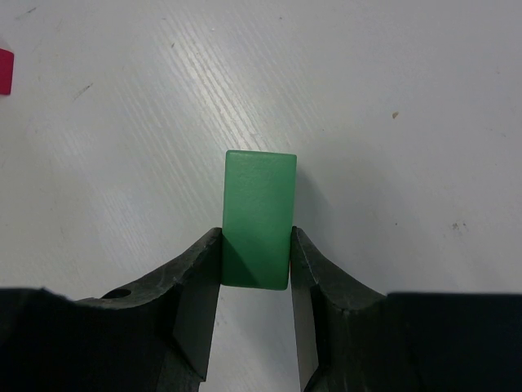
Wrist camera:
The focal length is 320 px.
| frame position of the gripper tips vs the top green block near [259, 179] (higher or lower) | lower |
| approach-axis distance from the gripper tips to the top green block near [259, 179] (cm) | 1.1 |
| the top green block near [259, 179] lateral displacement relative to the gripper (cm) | 0.2 to the right |
